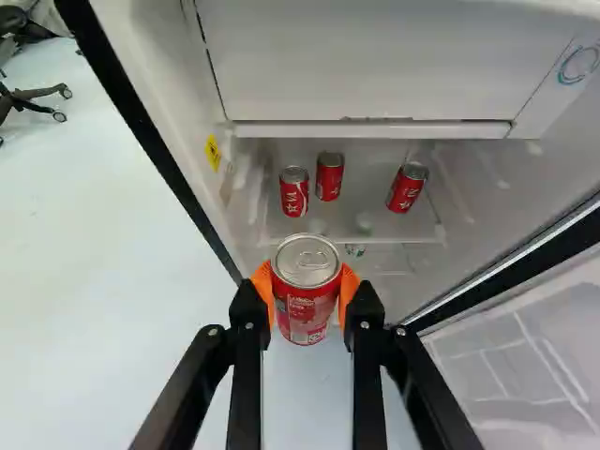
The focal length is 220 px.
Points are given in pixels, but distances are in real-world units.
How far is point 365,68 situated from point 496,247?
1.085 feet

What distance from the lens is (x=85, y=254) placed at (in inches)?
34.39

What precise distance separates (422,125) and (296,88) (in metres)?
0.153

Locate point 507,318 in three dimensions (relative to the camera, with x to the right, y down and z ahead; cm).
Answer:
(25.6, 10.9, 28.5)

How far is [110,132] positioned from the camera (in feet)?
4.443

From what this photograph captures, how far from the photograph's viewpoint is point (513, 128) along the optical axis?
26.6cm

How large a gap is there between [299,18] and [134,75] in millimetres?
127

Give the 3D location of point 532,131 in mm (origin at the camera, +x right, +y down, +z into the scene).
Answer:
(273, -126, 267)

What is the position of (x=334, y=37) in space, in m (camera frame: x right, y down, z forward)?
(0.020, -0.163, 0.182)

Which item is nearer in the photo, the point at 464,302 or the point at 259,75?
the point at 259,75

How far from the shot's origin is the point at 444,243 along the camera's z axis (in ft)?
1.522

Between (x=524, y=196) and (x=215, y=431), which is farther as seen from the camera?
(x=215, y=431)

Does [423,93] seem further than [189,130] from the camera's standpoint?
Yes

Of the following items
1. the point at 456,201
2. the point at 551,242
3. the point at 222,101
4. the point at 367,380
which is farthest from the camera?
the point at 456,201

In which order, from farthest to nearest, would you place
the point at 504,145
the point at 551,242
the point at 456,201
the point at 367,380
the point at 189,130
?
1. the point at 456,201
2. the point at 504,145
3. the point at 551,242
4. the point at 189,130
5. the point at 367,380

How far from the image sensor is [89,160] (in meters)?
1.206

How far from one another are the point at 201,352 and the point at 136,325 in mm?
838

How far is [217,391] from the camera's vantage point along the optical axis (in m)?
0.631

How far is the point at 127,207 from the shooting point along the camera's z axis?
101.4 cm

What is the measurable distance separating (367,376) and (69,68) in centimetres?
331.6

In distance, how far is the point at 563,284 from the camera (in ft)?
0.740

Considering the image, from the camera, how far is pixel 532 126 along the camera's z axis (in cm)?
25.9

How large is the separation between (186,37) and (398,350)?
263mm
